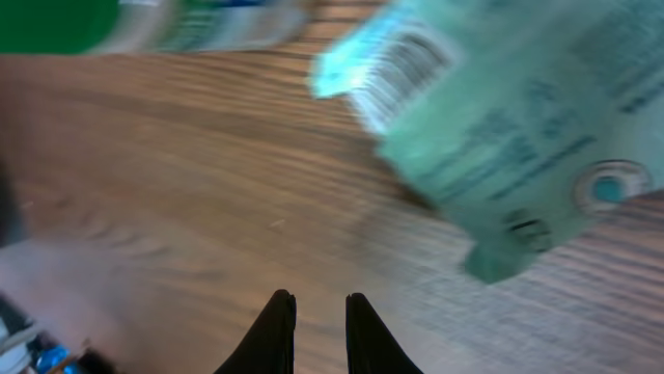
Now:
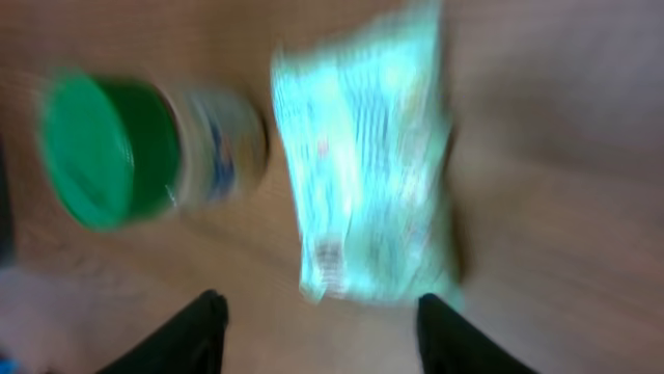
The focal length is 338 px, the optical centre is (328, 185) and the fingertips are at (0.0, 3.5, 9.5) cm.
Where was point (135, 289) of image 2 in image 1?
[158, 243]
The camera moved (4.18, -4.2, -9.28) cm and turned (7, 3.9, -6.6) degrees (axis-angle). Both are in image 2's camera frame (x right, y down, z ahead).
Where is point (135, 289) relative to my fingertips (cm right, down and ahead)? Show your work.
Same point in image 1: (158, 243)
Lens distortion: small
Corrected for the turn = (158, 243) rotated by (-7, -3.9, 6.6) degrees = (115, 267)
Parallax in y = 267 - 289 = -22 px
Pixels from centre = 267 - 185 = 82 px
Depth = (focal length * move down - pixels from centre * move ahead) / parallax = (338 * (-4.2) - 82 * (-9.28)) / (-22) = (-1419.6 - (-760.96)) / (-22) = -658.64 / (-22) = 29.9 cm
Right of the camera ≈ -17.3 cm
Down from the camera ≈ 9.3 cm
Offset = (right, down, depth) - fingertips = (-17.3, 9.3, 29.9) - (0.0, 3.5, 9.5) = (-17.3, 5.8, 20.4) cm
Between the fingers? no
